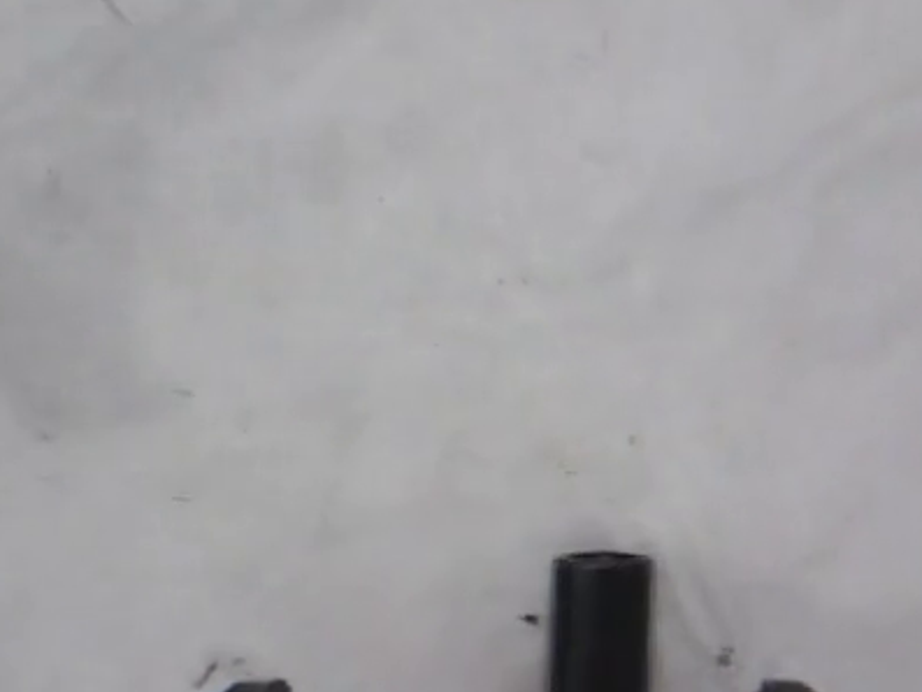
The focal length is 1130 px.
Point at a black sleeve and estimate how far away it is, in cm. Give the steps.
Location: (600, 651)
Edges: (547, 654), (654, 657)
Apparent size = √((654 - 547)² + (657 - 654)²) = 107 px
Actual size ≈ 1.9 cm
Depth = focal length × actual size / apparent size = 1130 × 1.9 / 107 = 20.1 cm
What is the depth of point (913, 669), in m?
0.203
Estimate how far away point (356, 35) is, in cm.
21.9
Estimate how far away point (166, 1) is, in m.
0.227
